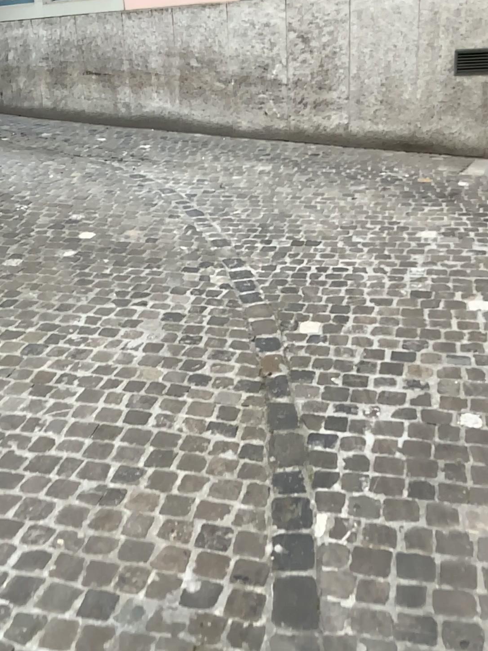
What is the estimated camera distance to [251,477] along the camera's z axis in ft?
7.51

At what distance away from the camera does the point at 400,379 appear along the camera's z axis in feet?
9.06

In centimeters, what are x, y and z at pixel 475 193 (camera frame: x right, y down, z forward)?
(159, -91, 489)

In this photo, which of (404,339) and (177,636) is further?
(404,339)

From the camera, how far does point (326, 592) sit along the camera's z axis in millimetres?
1852

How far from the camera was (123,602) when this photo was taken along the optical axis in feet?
6.05

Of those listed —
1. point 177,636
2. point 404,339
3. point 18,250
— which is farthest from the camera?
point 18,250

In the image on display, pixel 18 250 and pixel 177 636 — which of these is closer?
pixel 177 636

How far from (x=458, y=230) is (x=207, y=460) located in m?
2.52

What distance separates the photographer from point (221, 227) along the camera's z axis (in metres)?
4.48

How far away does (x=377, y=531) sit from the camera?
6.66ft

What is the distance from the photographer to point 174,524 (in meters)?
2.10

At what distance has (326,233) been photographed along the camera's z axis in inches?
170

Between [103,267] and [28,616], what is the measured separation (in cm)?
237

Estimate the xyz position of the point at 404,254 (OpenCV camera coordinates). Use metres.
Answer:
(0.89, -0.39, 3.95)

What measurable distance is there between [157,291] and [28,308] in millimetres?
628

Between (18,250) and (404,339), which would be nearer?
(404,339)

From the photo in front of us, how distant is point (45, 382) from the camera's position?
2845mm

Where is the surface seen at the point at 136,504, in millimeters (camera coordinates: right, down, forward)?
(-326, 546, 2183)

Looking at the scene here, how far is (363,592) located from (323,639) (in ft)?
0.59

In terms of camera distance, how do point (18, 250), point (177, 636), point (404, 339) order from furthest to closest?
1. point (18, 250)
2. point (404, 339)
3. point (177, 636)

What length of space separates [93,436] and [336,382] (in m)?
0.94

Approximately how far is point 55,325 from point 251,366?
992 millimetres
